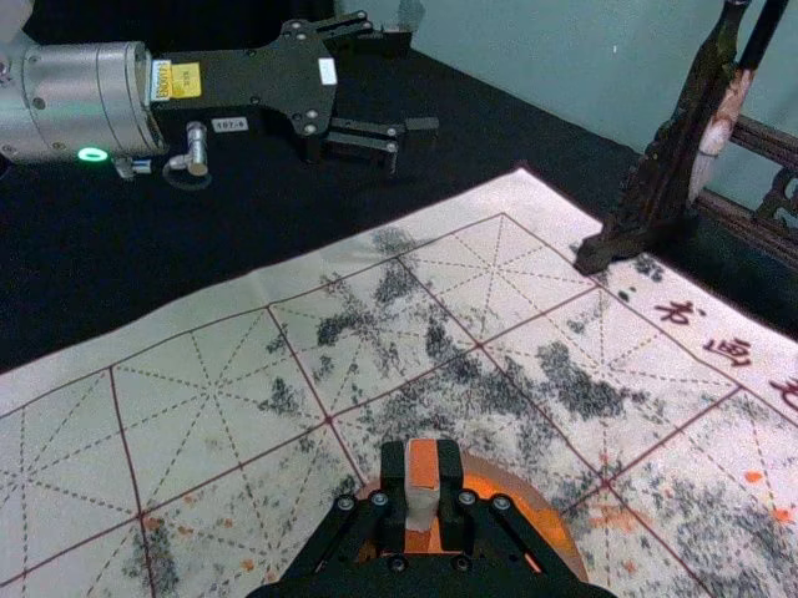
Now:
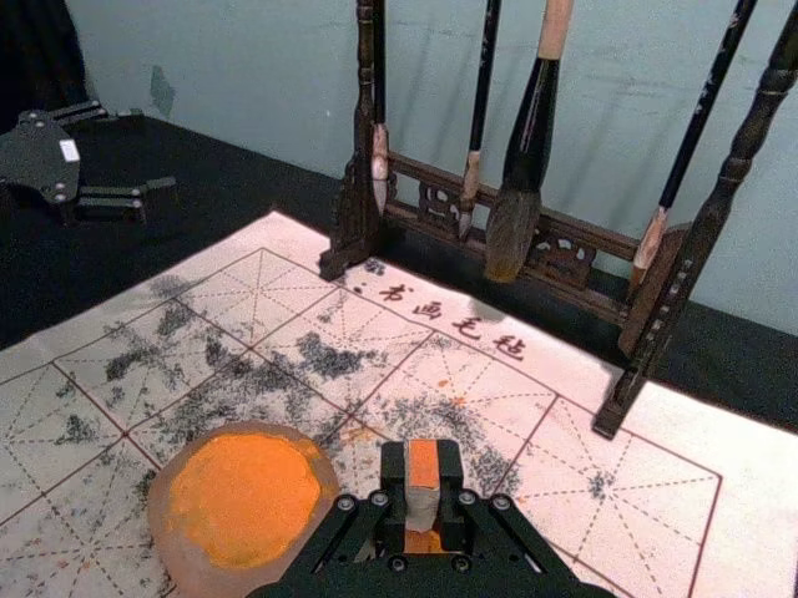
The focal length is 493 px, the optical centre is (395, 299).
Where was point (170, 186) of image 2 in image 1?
[431, 129]
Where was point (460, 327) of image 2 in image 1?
[783, 391]
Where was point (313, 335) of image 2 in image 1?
[560, 347]
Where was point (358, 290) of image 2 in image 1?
[624, 297]
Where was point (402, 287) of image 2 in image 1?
[688, 305]
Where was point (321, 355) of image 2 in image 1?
[569, 379]
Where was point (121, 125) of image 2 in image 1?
[383, 45]
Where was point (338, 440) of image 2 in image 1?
[585, 515]
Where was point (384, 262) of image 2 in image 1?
[663, 263]
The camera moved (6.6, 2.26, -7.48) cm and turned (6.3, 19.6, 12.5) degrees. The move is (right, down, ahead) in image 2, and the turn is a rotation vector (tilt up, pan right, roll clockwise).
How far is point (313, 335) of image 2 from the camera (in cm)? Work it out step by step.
Same point in image 1: (560, 347)
Lens distortion: small
With the camera's turn undone = (560, 347) rotated by (-6.3, -19.6, -12.5) degrees = (400, 381)
Shift in x = 400 - 313 = 87 px
Pixels from centre = 400 - 395 = 5 px
Depth = (focal length * move right - pixels from centre * move ahead) / shift = (493 * 6.6 - 5 * (-7.48)) / 87 = (3253.8 - (-37.4)) / 87 = 3291.2 / 87 = 37.8 cm
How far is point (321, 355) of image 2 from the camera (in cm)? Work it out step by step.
Same point in image 1: (569, 379)
Lens distortion: small
With the camera's turn undone = (569, 379) rotated by (-6.3, -19.6, -12.5) degrees = (415, 409)
Shift in x = 415 - 321 = 94 px
Pixels from centre = 415 - 395 = 20 px
Depth = (focal length * move right - pixels from centre * move ahead) / shift = (493 * 6.6 - 20 * (-7.48)) / 94 = (3253.8 - (-149.6)) / 94 = 3403.4 / 94 = 36.2 cm
